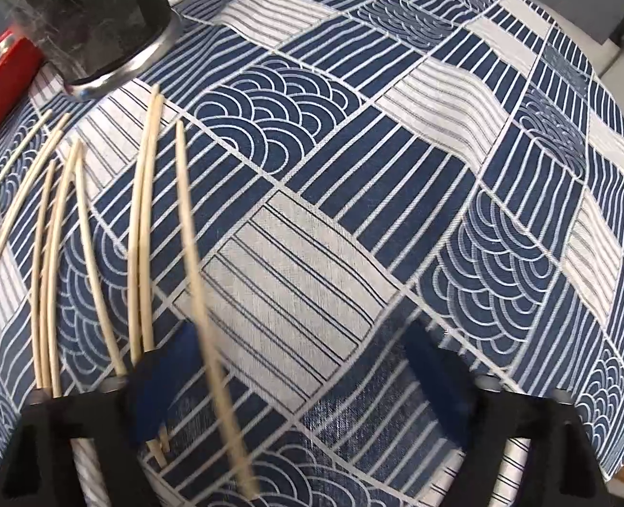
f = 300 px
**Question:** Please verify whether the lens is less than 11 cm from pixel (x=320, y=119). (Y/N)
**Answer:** N

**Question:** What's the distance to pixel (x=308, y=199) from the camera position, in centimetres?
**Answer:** about 13 cm

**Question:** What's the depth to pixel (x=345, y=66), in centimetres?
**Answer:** about 16 cm

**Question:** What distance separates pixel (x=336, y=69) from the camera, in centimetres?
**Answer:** about 15 cm

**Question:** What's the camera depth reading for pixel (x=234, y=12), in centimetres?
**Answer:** about 17 cm

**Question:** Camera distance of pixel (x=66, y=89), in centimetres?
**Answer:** about 14 cm

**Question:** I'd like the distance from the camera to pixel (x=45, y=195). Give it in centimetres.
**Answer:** about 13 cm

